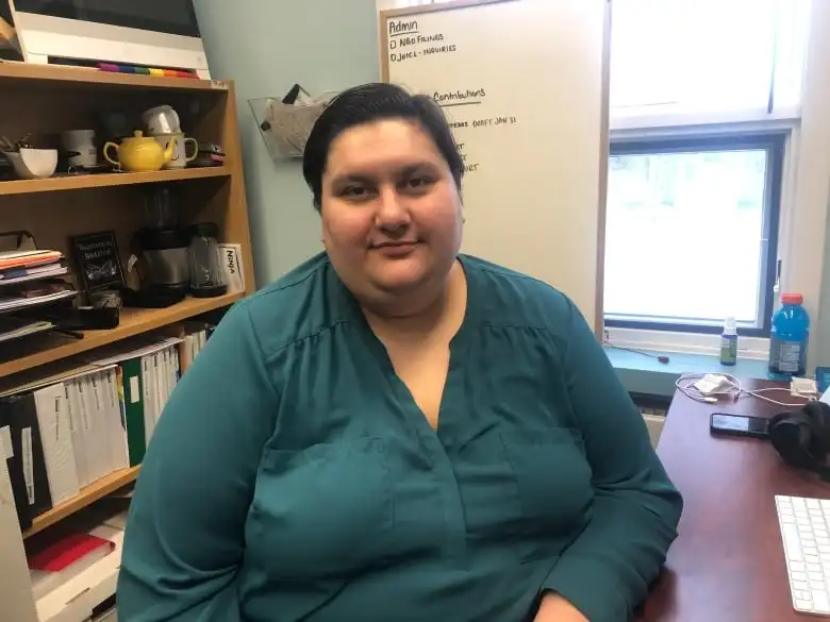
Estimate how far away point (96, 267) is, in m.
1.99
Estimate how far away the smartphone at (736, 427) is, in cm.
137.2
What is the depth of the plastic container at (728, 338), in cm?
185.4
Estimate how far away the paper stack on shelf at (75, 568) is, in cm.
164.6
